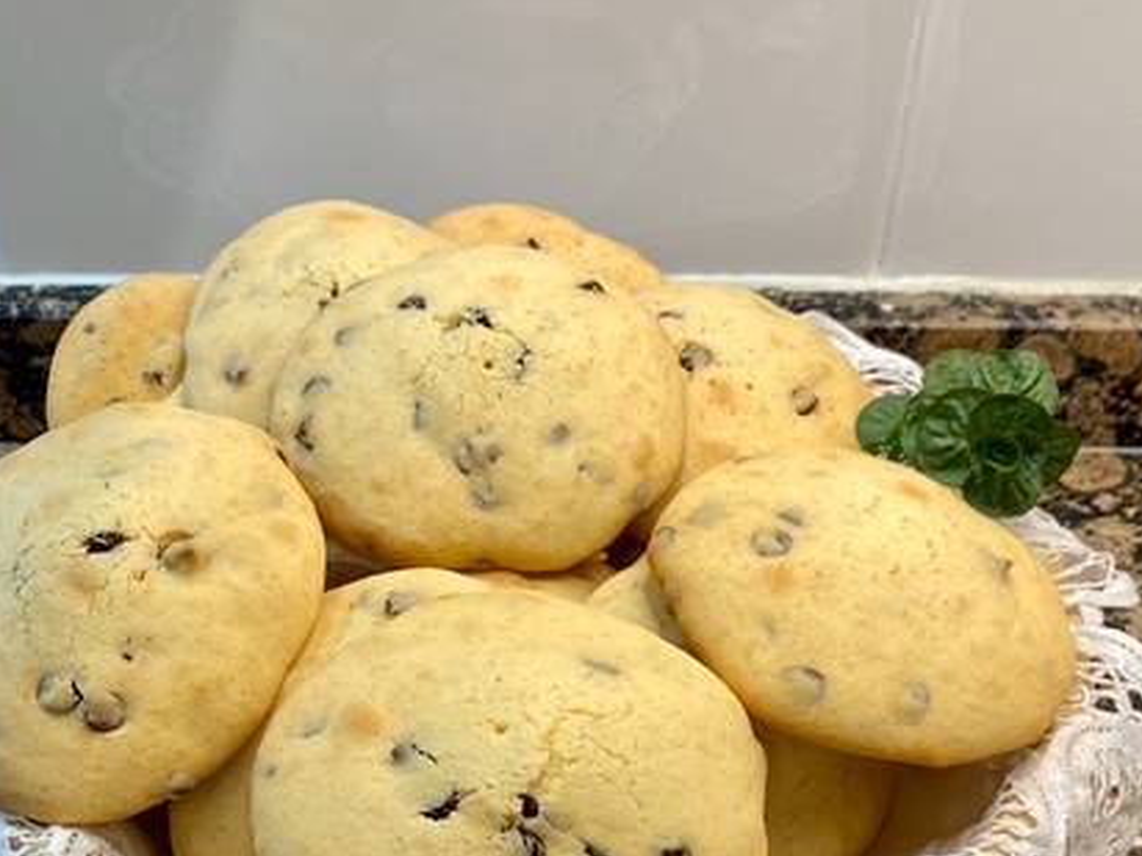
**Question:** Where along the depth axis is the stack of cookies, counting from the camera? [centimetres] Number only.
**Answer:** 40.2

**Question:** Please verify whether the lens is less than 20 centimetres from the chocolate chip cookie at pixel <511, 821>.
**Answer:** No

**Question:** What distance is the green mint leaf at pixel <977, 428> from the camera at? [centimetres] Number only.
**Answer:** 45.8

**Question:** How far is the spot at pixel <181, 649> from the chocolate chip cookie at pixel <511, 821>? [centimetres] Number only.
**Answer:** 7.8

**Question:** Say the depth of the spot at pixel <547, 18>. [centimetres] Number only.
**Answer:** 57.5

**Question:** At what distance from the camera does the spot at pixel <181, 649> appear? [centimetres] Number only.
**Answer:** 40.4

**Question:** Does the spot at pixel <985, 259> appear deeper in the image than the spot at pixel <1002, 441>?
**Answer:** Yes

